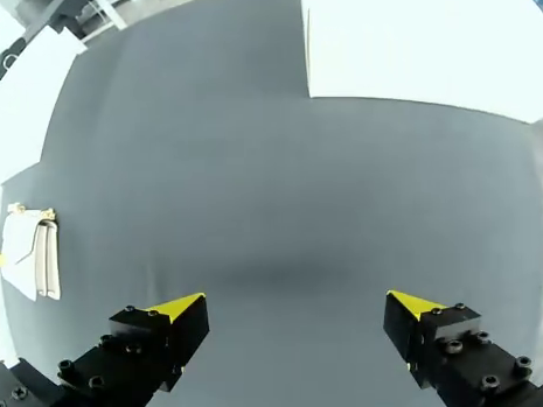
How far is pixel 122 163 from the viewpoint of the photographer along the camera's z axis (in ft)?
0.976

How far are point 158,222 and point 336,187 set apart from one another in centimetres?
20.7

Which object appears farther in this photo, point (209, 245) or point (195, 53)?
point (195, 53)

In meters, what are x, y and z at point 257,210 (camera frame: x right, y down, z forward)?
(-0.015, 0.007, 0.255)

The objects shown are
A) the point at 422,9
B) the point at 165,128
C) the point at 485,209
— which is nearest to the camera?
the point at 422,9

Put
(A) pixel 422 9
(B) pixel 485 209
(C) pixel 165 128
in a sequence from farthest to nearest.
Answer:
(C) pixel 165 128 > (B) pixel 485 209 > (A) pixel 422 9

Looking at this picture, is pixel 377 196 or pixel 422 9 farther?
pixel 377 196

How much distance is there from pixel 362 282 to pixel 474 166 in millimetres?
200

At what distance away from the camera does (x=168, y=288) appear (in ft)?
0.835

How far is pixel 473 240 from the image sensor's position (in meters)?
0.209

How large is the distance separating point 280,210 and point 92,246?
0.904ft

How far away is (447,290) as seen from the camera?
205 millimetres

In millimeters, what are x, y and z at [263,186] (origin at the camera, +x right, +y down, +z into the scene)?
(-9, -18, 259)

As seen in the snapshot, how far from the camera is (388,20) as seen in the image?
0.475 ft

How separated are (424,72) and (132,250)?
0.398 m

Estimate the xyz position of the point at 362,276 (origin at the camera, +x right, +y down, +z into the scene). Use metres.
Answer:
(0.089, 0.074, 0.226)

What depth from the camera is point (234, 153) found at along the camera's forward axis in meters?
0.271

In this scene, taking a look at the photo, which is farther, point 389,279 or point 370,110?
point 370,110

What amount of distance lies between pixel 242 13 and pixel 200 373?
52.3 centimetres

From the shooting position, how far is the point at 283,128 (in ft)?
0.876

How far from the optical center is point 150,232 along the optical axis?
0.888 ft

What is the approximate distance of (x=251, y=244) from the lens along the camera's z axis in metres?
0.249

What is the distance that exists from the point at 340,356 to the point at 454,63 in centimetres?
33.0
